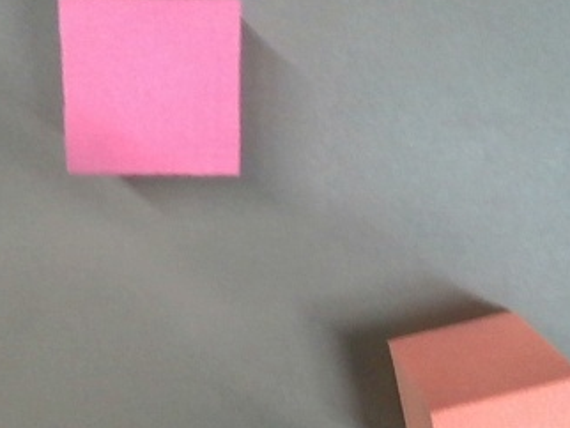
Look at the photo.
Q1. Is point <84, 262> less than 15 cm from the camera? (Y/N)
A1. N

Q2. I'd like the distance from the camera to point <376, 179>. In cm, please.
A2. Its depth is about 30.5 cm.

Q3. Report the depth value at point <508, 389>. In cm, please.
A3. I'd say 27.1 cm.

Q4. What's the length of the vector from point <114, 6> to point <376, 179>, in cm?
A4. Roughly 13.9 cm in a straight line.

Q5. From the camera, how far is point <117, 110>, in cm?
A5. I'd estimate 22.5 cm.

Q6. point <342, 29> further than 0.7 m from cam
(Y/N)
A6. N

